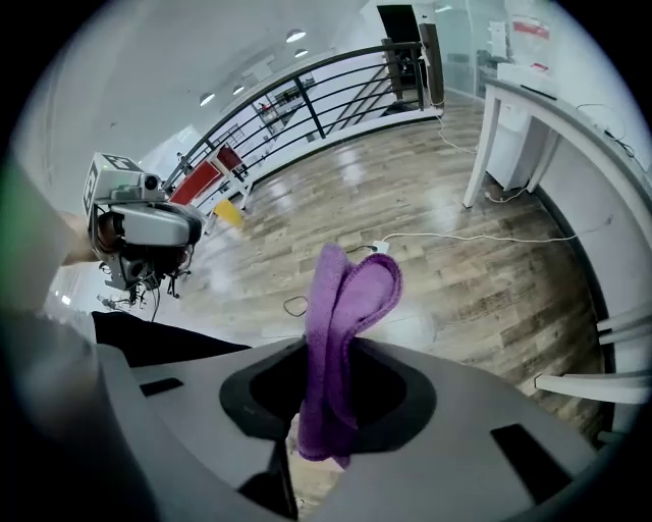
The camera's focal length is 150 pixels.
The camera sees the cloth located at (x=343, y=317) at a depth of 97 millimetres.
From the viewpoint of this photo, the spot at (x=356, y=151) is 1489 millimetres away.
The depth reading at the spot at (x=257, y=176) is 2023 millimetres.
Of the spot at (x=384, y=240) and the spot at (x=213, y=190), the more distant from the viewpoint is the spot at (x=213, y=190).
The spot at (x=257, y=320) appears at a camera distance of 980 millimetres.
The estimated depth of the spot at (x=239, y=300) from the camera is 1127 millimetres.
